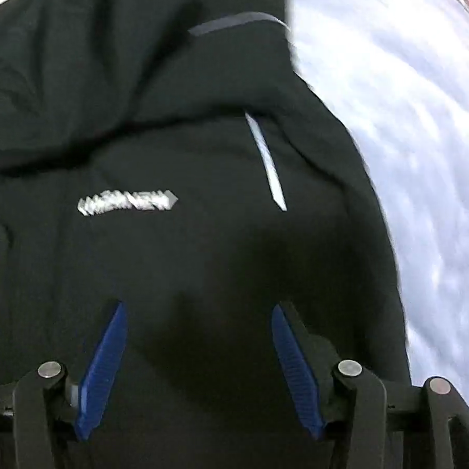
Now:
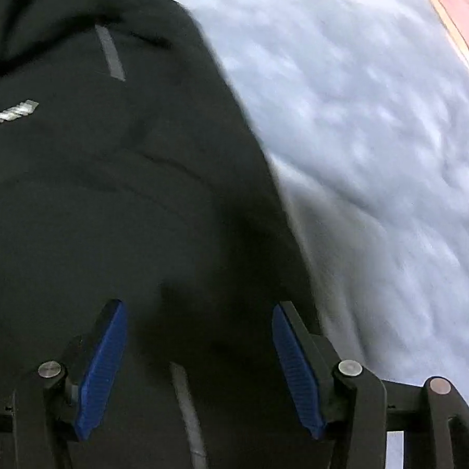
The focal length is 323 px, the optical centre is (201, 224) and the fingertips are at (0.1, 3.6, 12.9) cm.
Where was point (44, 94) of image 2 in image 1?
[184, 188]
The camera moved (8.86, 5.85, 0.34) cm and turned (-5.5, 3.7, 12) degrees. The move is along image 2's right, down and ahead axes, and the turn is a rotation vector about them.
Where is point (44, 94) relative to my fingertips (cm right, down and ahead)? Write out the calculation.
Same point in image 1: (184, 188)
Lens distortion: too large to triangulate
Estimated depth ≈ 20.7 cm
Right of the camera ≈ -11.8 cm
Down from the camera ≈ -9.7 cm
From the fingertips = (right, down, depth) - fingertips = (-11.8, -9.7, 20.7) - (0.1, 3.6, 12.9) = (-11.9, -13.3, 7.8) cm
Would closing now pinch that exact spot? no
